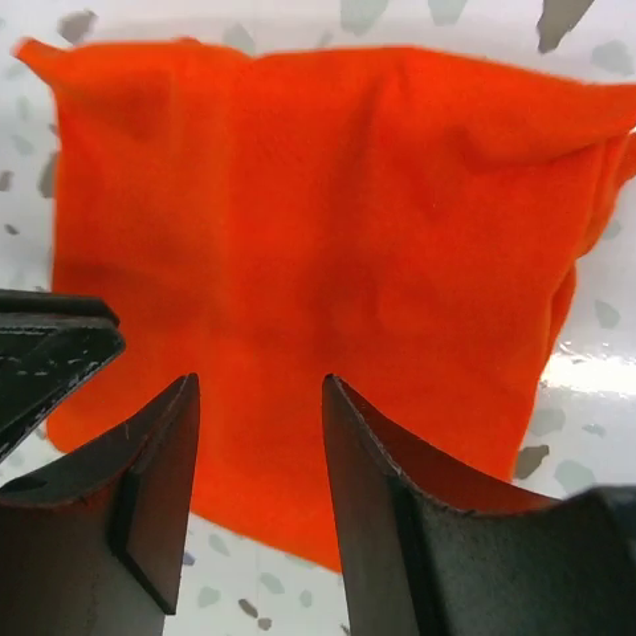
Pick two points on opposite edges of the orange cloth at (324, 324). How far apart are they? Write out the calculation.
True size ≈ 20.4 cm
Opposite edges: (316, 561), (334, 50)
Apparent size = sqrt((334 - 316)^2 + (561 - 50)^2) = 511 px
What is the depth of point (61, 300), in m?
0.170
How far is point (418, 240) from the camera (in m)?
0.186
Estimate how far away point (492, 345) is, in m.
0.184
